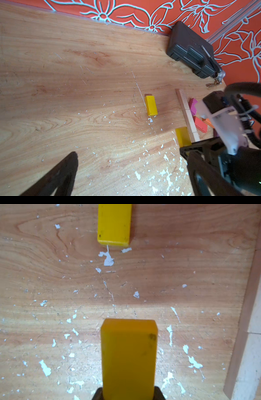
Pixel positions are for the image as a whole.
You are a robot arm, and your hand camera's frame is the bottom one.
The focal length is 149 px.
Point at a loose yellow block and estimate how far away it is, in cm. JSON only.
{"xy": [115, 212], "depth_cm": 13.1}
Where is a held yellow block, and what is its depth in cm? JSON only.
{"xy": [129, 364], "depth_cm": 7.6}
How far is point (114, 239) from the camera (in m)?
0.135
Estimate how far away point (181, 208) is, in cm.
14.1
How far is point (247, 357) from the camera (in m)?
0.154
